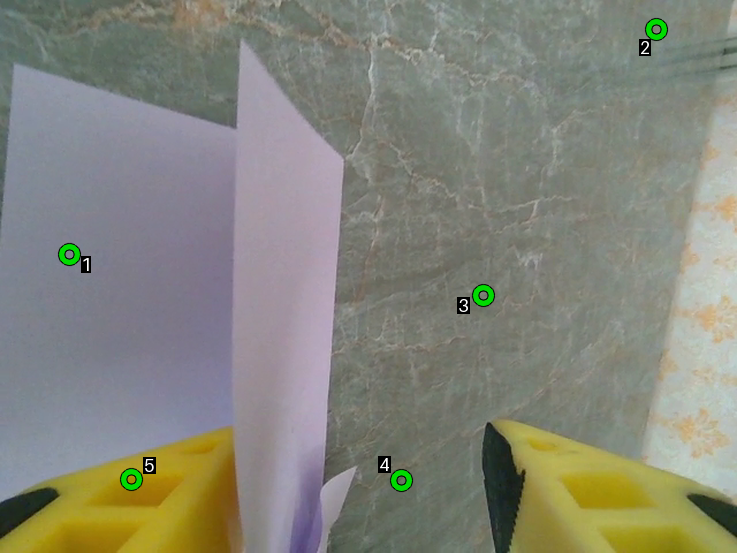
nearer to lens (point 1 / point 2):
point 1
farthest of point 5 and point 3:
point 3
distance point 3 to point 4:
9.7 cm
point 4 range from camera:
20.4 cm
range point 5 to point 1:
5.8 cm
